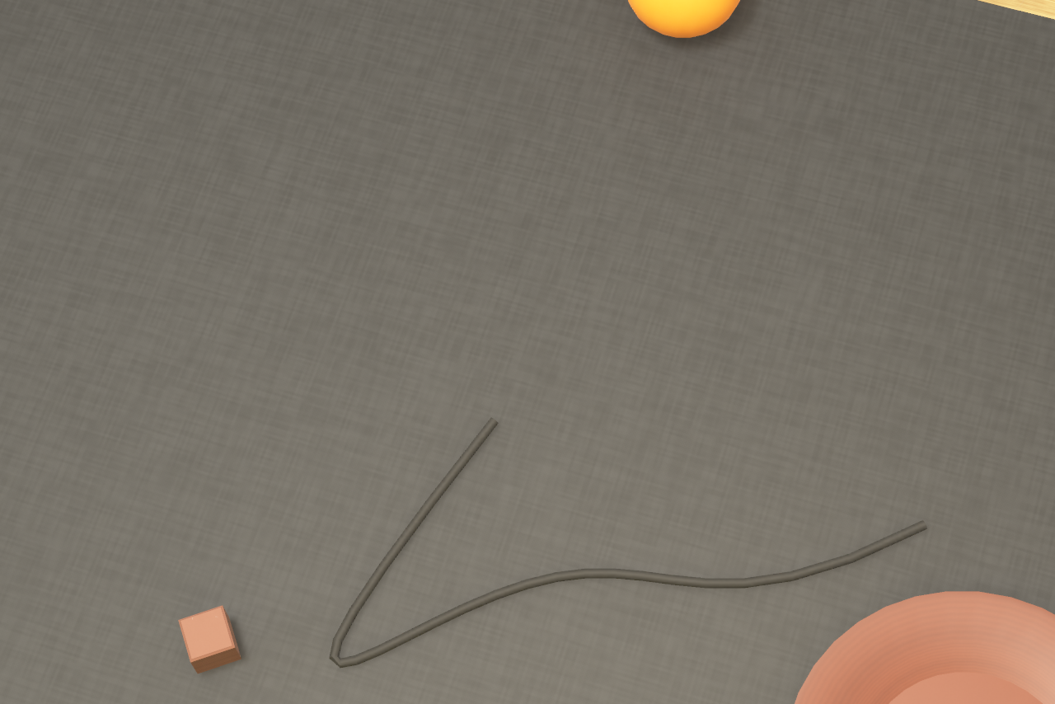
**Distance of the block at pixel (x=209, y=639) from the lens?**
approximately 1.37 meters

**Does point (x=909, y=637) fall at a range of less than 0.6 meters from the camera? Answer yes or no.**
no

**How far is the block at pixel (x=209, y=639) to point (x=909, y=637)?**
approximately 0.42 meters

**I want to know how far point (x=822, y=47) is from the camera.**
approximately 1.55 meters

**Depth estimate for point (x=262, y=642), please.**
approximately 1.40 meters

